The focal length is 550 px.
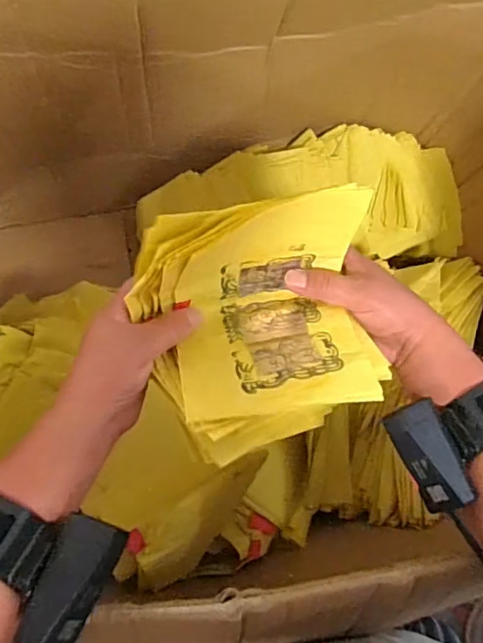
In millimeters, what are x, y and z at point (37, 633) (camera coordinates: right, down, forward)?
(-106, 163, 295)

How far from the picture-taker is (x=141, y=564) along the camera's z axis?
43.2cm

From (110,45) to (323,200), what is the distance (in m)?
0.301

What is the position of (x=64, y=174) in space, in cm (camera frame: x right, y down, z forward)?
(-22.4, -18.7, 70.7)

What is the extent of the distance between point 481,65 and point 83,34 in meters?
0.383

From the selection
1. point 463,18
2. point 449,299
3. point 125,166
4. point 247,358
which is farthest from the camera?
point 125,166

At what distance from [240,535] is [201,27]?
0.472 metres

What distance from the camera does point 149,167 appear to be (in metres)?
0.715

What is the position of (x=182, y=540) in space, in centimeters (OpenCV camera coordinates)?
(-4.7, 17.6, 44.9)

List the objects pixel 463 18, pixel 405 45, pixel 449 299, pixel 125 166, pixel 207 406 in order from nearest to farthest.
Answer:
pixel 207 406, pixel 463 18, pixel 405 45, pixel 449 299, pixel 125 166

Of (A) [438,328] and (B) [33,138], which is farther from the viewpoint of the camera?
(B) [33,138]

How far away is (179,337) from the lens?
369 mm

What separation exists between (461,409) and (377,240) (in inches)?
15.48

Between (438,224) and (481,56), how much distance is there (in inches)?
8.98

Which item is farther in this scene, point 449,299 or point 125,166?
point 125,166

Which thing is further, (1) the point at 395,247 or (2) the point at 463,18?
(1) the point at 395,247

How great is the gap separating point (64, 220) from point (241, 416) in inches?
20.25

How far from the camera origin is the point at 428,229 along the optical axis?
722mm

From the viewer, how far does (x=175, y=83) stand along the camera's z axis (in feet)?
1.954

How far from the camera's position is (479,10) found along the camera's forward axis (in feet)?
1.593

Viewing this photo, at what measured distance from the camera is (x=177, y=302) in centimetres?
38.2

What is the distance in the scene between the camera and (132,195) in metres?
0.741

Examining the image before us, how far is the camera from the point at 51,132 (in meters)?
0.648
